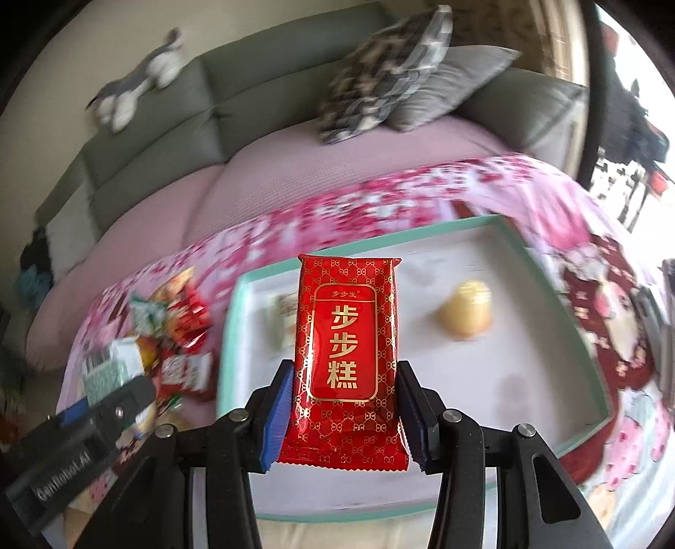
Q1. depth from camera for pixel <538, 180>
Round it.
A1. 30 centimetres

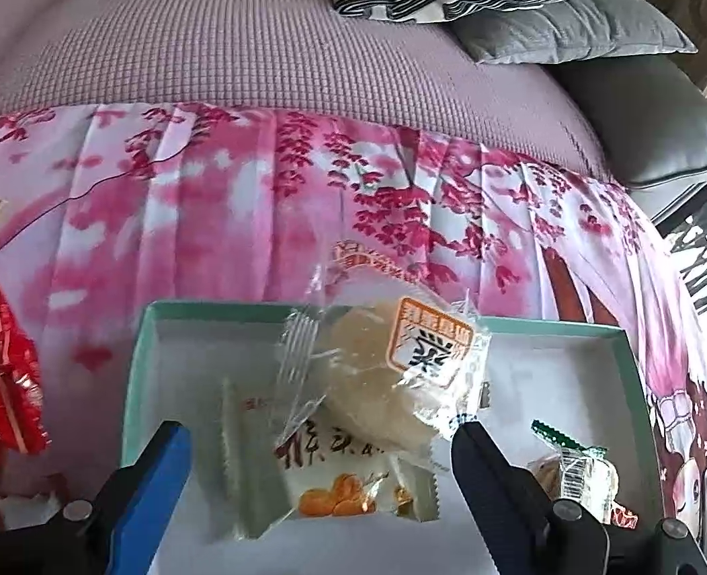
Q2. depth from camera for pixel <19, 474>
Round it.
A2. 12 centimetres

